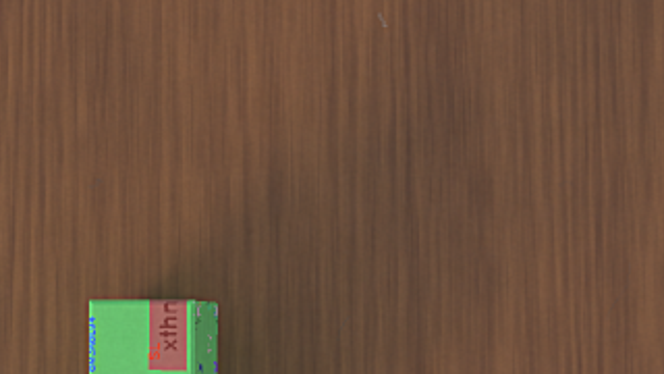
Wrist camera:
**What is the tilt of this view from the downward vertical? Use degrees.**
7 degrees.

